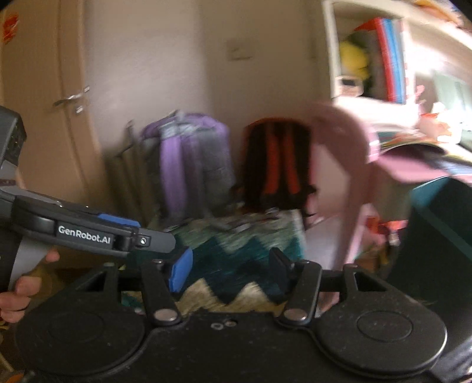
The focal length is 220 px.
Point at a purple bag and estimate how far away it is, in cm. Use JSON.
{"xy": [188, 164], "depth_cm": 70.1}
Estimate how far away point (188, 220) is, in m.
0.868
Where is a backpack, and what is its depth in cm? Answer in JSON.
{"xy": [277, 164], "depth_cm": 79.3}
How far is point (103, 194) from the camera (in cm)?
99.3
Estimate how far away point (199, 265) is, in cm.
66.5
